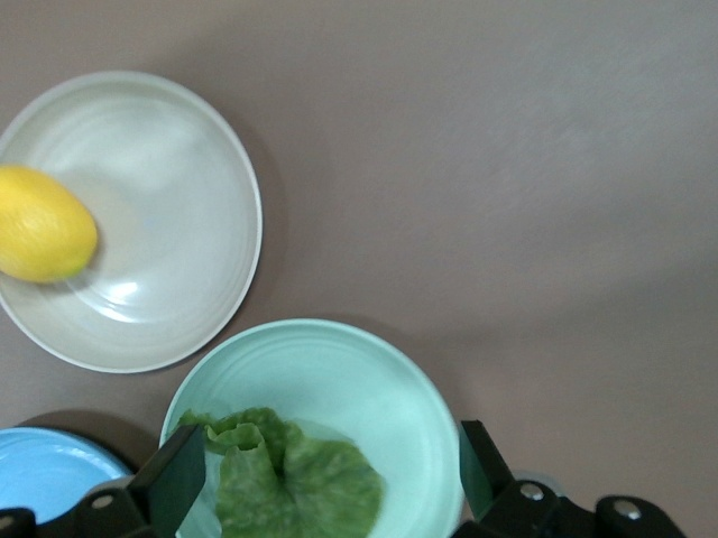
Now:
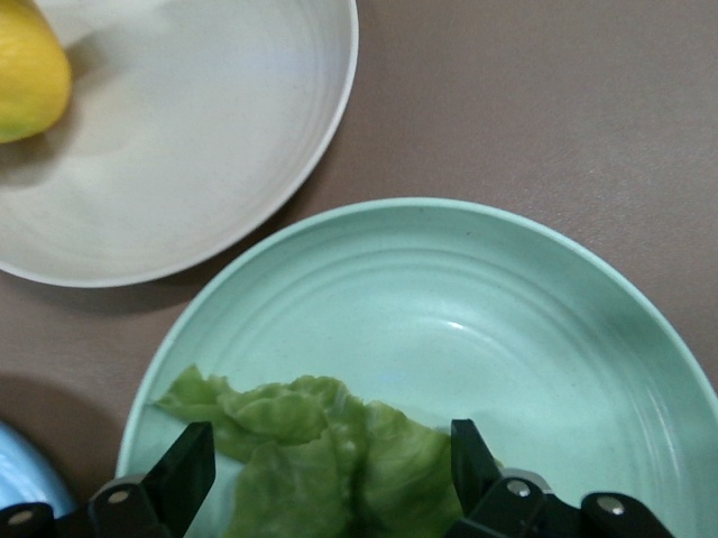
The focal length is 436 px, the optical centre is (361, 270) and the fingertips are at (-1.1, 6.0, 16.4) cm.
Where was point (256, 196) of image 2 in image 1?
[214, 302]
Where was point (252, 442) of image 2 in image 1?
[225, 447]
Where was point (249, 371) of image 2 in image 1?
[221, 405]
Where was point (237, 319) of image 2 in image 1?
[211, 381]
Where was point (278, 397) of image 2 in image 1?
[235, 428]
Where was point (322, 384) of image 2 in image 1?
[261, 412]
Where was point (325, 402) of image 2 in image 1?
[264, 421]
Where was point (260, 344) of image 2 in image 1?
[226, 390]
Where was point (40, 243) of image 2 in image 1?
[90, 339]
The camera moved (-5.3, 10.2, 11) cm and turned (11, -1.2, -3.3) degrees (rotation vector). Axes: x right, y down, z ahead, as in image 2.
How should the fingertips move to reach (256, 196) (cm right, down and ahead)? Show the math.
Match in image 1: (214, 302)
Lens distortion: small
Without the rotation = (214, 302) rotated by (-11, 1.2, 3.3) degrees = (216, 379)
Shift in y = 379 - 196 = 183 px
Pixels from centre = 379 - 270 = 109 px
Depth = (focal length * move down - pixels from centre * move ahead) / shift = (436 * 10.2 - 109 * 11) / 183 = (4447.2 - 1199) / 183 = 3248.2 / 183 = 17.7 cm
Right of the camera = (x - centre x) * depth / focal length = (256 - 361) * 17.7 / 436 = -4.3 cm
Down from the camera = (y - centre y) * depth / focal length = (196 - 270) * 17.7 / 436 = -3.0 cm
From the fingertips = (right, down, depth) - fingertips = (-4.3, -3.0, 17.7) - (-1.1, 6.0, 16.4) = (-3.2, -9.0, 1.3) cm
Between the fingers? no
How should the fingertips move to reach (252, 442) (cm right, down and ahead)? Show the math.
Match in image 1: (225, 447)
Lens distortion: small
Without the rotation = (225, 447) rotated by (-11, 1.2, 3.3) degrees = (208, 543)
Shift in y = 543 - 442 = 101 px
Pixels from centre = 543 - 270 = 273 px
Depth = (focal length * move down - pixels from centre * move ahead) / shift = (436 * 10.2 - 273 * 11) / 101 = (4447.2 - 3003) / 101 = 1444.2 / 101 = 14.3 cm
Right of the camera = (x - centre x) * depth / focal length = (252 - 361) * 14.3 / 436 = -3.6 cm
Down from the camera = (y - centre y) * depth / focal length = (442 - 270) * 14.3 / 436 = 5.6 cm
From the fingertips = (right, down, depth) - fingertips = (-3.6, 5.6, 14.3) - (-1.1, 6.0, 16.4) = (-2.5, -0.4, -2.1) cm
Between the fingers? maybe
